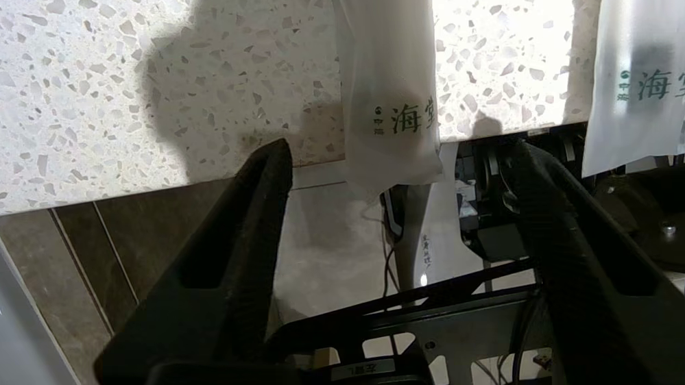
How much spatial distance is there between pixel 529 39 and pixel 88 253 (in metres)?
0.524

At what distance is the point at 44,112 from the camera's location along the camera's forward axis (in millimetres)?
149

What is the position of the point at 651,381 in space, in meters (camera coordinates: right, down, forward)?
(0.046, 0.028, 0.064)

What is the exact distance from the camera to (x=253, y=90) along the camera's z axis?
0.146 metres

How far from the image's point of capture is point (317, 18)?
0.136 m

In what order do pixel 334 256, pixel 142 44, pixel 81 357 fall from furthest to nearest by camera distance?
pixel 334 256
pixel 81 357
pixel 142 44

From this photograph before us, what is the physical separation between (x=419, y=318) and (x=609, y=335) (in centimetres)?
21.0

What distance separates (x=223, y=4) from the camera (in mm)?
134

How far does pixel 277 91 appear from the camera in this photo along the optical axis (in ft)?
0.478

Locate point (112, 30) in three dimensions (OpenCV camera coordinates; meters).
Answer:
(-0.070, -0.050, 0.138)

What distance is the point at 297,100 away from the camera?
0.147m

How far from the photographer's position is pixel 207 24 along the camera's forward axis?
137mm

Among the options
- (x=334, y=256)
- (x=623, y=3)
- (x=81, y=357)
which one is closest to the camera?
(x=623, y=3)

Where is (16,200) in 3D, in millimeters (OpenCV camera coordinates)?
(-115, 3, 162)

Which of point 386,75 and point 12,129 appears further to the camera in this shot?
point 12,129

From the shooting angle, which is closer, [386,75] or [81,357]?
[386,75]

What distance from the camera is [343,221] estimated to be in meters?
1.192

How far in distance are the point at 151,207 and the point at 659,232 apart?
62.9 cm

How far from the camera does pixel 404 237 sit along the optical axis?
893 mm

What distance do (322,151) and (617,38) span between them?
0.097 meters

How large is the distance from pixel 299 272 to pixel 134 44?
1.180 metres

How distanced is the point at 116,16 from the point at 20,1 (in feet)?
0.089

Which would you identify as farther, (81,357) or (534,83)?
(81,357)
